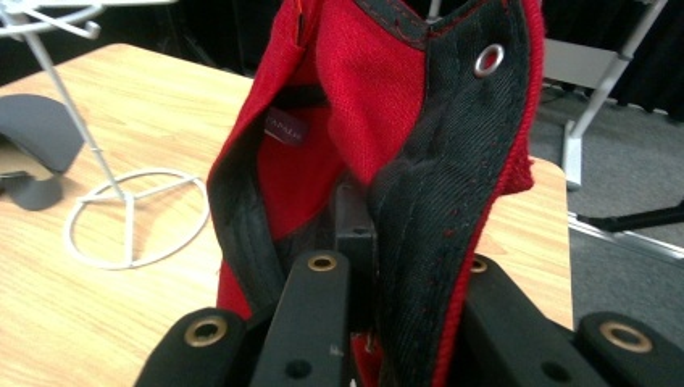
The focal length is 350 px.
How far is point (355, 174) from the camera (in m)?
0.12
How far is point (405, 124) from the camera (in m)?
0.10
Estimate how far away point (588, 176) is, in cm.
140.2
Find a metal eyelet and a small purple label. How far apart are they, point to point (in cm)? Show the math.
Metal eyelet: at (491, 58), depth: about 7.2 cm
Small purple label: at (286, 128), depth: about 14.9 cm
Offset across the image: about 5.4 cm
Depth offset = 14.9 - 7.2 = 7.7 cm
Distance = sqrt(offset across the image^2 + depth offset^2) = sqrt(5.4^2 + 7.7^2) = 9.4 cm
